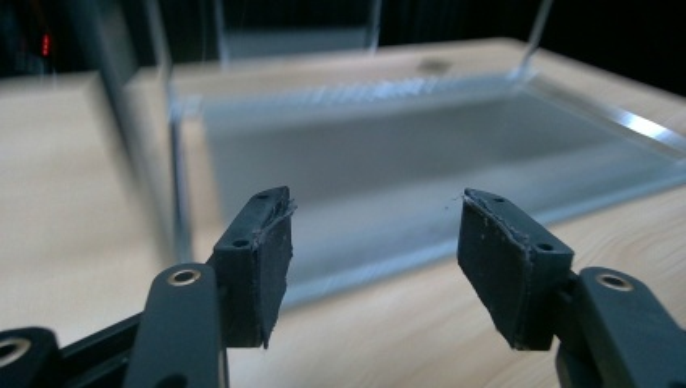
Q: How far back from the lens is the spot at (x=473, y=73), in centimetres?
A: 52 cm.
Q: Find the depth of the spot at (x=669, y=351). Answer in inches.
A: I'd say 2 in.
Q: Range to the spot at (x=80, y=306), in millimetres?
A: Estimated at 181 mm.
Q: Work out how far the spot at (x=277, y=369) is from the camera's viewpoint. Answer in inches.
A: 6 in or so.
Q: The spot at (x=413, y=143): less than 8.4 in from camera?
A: No
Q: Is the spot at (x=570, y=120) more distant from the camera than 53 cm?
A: No
